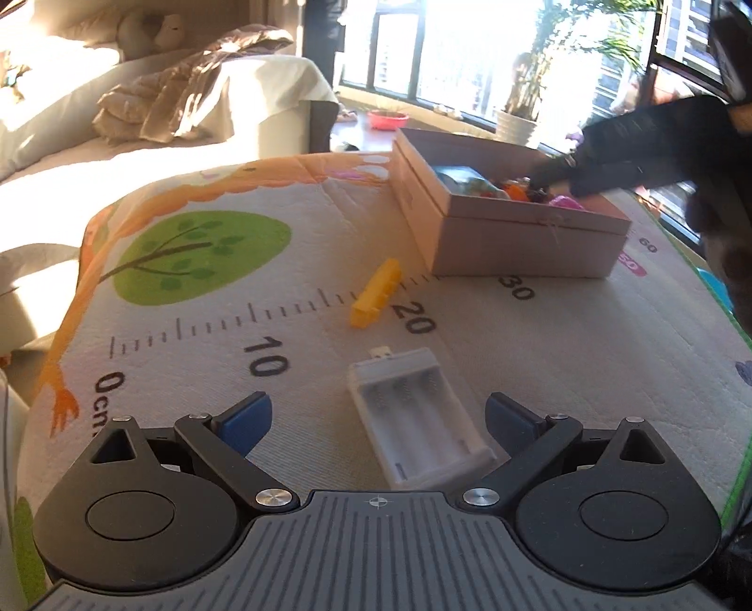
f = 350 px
Figure out whether the soft play mat at column 587, row 356 or the green tree at column 202, row 256 is nearer the camera.
Answer: the soft play mat
I'm curious how wide the yellow brick at column 376, row 293 is.
Answer: 0.020 m
Find the distance between the cardboard box at column 526, row 245 and the camera.
Answer: 0.260 m
Between the soft play mat at column 587, row 356 and the green tree at column 202, row 256, what's the distance?
Answer: 0.307 m
